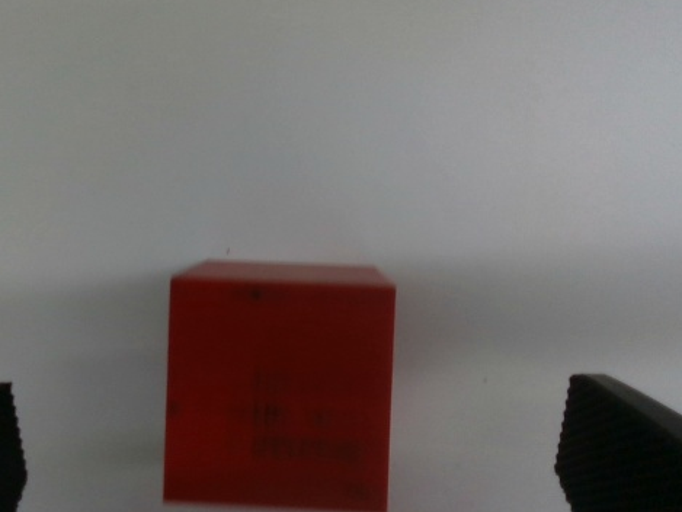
Input: How far must the fingertips go to be at the red cube? (in cm)
Output: 3.6 cm
